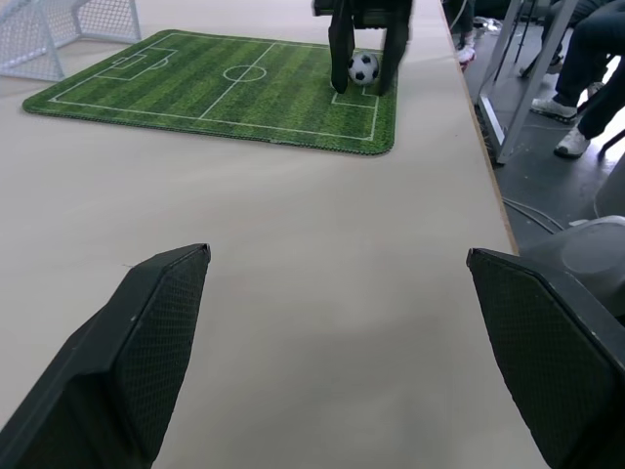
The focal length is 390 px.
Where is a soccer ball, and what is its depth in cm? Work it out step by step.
Pixel: (363, 67)
Opposite edges: (363, 53), (363, 85)
Size in the image = 85 - 53 = 32 px
Physical size ~ 2.1 cm
Depth = focal length * physical size / size in the image = 390 * 2.1 / 32 = 25.6 cm
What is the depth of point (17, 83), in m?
0.270
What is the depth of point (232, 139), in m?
0.217
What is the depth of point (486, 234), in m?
0.163
